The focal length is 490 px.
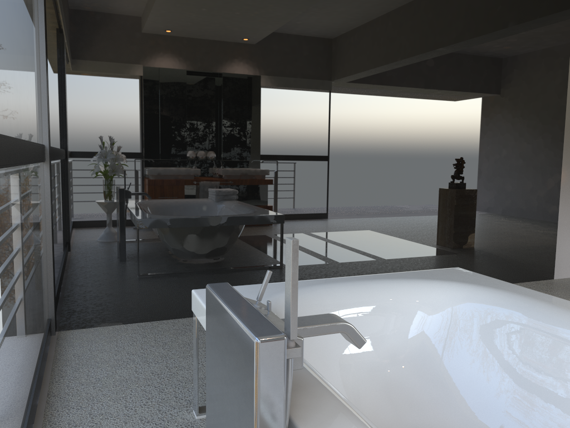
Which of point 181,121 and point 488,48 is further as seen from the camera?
point 488,48

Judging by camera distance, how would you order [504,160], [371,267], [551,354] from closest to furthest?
[551,354] → [371,267] → [504,160]

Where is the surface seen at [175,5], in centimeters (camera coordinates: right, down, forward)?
(-65, -122, 295)

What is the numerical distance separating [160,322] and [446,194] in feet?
7.60

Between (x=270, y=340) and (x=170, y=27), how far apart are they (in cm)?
255

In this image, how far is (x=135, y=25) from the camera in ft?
9.45

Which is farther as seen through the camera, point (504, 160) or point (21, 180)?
point (504, 160)

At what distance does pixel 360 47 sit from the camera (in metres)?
3.43

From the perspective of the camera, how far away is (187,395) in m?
2.14

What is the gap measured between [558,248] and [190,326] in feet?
10.8

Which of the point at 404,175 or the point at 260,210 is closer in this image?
the point at 260,210

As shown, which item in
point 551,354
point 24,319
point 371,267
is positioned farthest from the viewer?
point 371,267

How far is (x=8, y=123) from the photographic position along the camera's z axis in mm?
3064

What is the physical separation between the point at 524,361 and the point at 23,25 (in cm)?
368

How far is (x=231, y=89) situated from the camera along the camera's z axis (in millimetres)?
3126

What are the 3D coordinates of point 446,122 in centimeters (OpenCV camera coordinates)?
(123, -66, 377)

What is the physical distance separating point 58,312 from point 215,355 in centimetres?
211

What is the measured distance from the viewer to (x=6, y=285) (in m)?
2.85

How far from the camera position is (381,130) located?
11.7ft

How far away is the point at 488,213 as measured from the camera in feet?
13.2

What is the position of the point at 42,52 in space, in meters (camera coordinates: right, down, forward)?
(-1.31, -0.84, 2.66)

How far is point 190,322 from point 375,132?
1826 millimetres

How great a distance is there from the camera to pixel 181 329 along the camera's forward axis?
2954 mm
